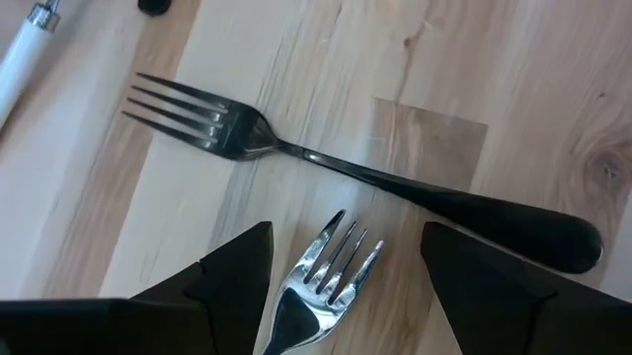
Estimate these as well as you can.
Do I correct left or right to get aligned with the dark fork at 396,182?
right
how much to nudge the hand left or right for the all-silver fork at 326,308
I need it in centimeters.
Roughly 0.8 cm left for the all-silver fork at 326,308.
